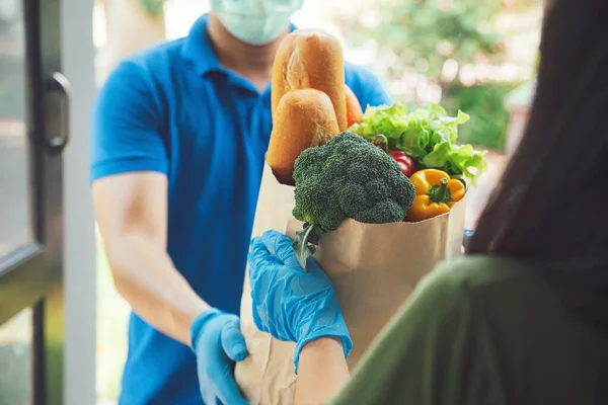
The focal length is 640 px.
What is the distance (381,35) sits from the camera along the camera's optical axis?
4.74 metres

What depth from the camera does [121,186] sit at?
120cm

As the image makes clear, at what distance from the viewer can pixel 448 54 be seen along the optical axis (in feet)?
16.0

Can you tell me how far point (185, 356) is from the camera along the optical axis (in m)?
1.29

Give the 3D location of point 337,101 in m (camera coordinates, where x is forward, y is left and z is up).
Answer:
(0.99, -0.05, 0.16)

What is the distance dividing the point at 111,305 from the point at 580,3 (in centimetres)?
358

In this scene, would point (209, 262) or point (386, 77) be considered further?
point (386, 77)

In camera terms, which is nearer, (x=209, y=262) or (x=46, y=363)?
(x=209, y=262)

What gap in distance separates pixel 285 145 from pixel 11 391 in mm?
1647

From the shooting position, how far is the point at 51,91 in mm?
1797

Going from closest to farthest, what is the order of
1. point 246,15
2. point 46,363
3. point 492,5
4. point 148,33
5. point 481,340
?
point 481,340 < point 246,15 < point 46,363 < point 148,33 < point 492,5

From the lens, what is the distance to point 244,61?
1340mm

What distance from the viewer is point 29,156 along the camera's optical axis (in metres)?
1.83

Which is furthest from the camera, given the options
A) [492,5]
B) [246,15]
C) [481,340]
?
[492,5]

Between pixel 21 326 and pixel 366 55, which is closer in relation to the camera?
pixel 21 326

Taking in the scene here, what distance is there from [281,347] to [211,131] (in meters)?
0.50

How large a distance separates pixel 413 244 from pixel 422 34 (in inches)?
165

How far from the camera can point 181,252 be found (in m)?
1.30

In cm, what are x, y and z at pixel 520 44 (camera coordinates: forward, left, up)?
(501, -170, 125)

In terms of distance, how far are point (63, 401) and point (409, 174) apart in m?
1.67

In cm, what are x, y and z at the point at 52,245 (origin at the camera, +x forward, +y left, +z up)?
(192, 76, -13)

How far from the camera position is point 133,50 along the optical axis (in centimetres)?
357

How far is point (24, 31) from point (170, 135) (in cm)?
83
